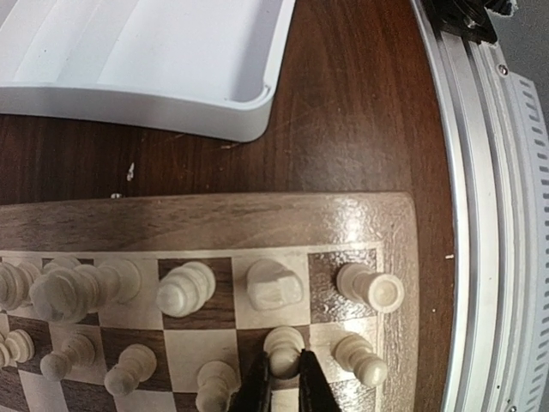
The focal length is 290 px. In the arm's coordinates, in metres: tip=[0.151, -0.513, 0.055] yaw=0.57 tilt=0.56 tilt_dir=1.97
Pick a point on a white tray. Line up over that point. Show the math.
White tray: at (190, 66)
Where the gripper would land: (285, 364)
Gap right in the picture ~ -0.049 m
Gap up in the picture ~ 0.138 m
Picture right, in the arm's axes = (cos(yaw), sin(yaw)) = (cos(0.57), sin(0.57)) = (0.842, 0.540)
Picture up, in the arm's axes = (-sin(yaw), cos(yaw)) = (-0.540, 0.842)
Move = gap right * picture right + gap up * picture up = -0.049 * (0.842, 0.540) + 0.138 * (-0.540, 0.842) = (-0.116, 0.090) m
Goal = tip + move = (0.151, -0.513) + (-0.116, 0.090) = (0.035, -0.423) m
Length of the move = sqrt((-0.116)**2 + 0.090**2) = 0.147 m
Lined up to begin with (within 0.02 m)? 0.147 >= 0.02, so no
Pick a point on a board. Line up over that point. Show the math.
Board: at (315, 233)
Where the gripper would land: (285, 364)
Gap right in the picture ~ 0.014 m
Gap up in the picture ~ 0.047 m
Picture right, in the arm's axes = (cos(yaw), sin(yaw)) = (cos(0.57), sin(0.57)) = (0.842, 0.540)
Picture up, in the arm's axes = (-sin(yaw), cos(yaw)) = (-0.540, 0.842)
Move = gap right * picture right + gap up * picture up = 0.014 * (0.842, 0.540) + 0.047 * (-0.540, 0.842) = (-0.014, 0.047) m
Goal = tip + move = (0.151, -0.513) + (-0.014, 0.047) = (0.137, -0.466) m
Length of the move = sqrt((-0.014)**2 + 0.047**2) = 0.049 m
Lined up to begin with (within 0.02 m)? 0.049 >= 0.02, so no
